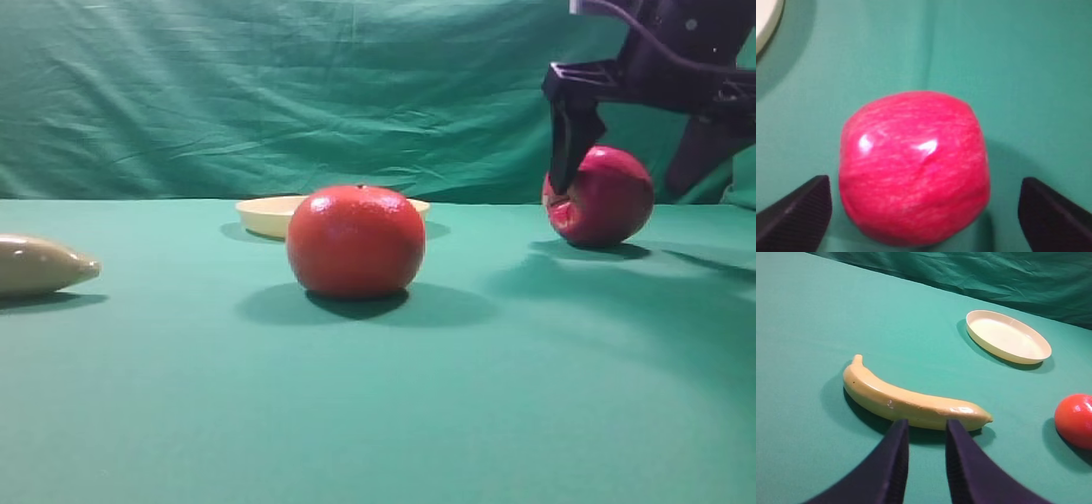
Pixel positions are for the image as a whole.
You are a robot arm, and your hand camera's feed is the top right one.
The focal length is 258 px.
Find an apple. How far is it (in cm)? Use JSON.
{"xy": [914, 168], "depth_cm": 9.8}
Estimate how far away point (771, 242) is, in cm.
7.6
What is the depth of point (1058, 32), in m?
0.198
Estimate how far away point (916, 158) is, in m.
0.098
